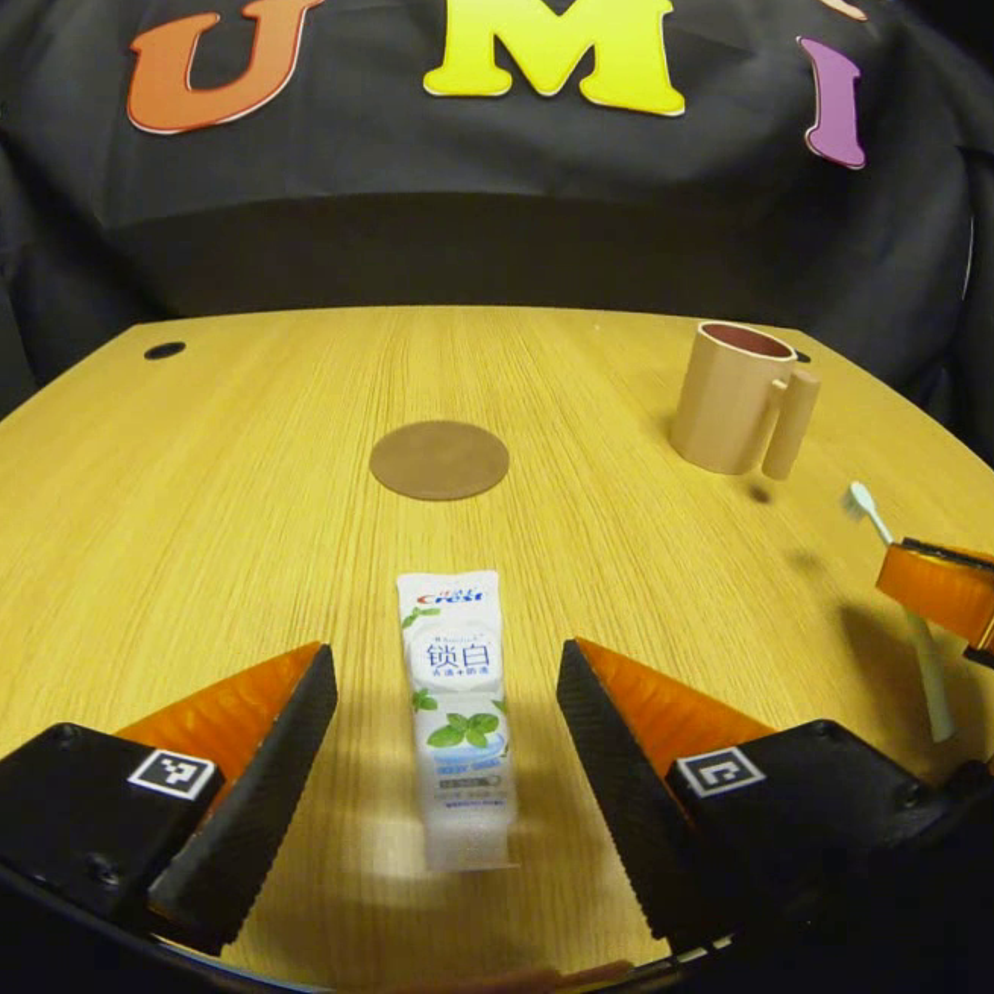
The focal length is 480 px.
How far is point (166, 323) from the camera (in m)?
0.590
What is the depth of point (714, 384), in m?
0.275
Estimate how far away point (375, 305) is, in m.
0.605
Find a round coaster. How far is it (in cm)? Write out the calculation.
Pixel: (439, 462)
Edges: (369, 461), (509, 461)
Apparent size = 509 - 369 = 140 px
Physical size ≈ 9.0 cm
Distance from the camera = focal length · physical size / apparent size = 480 · 9.0 / 140 = 30.9 cm
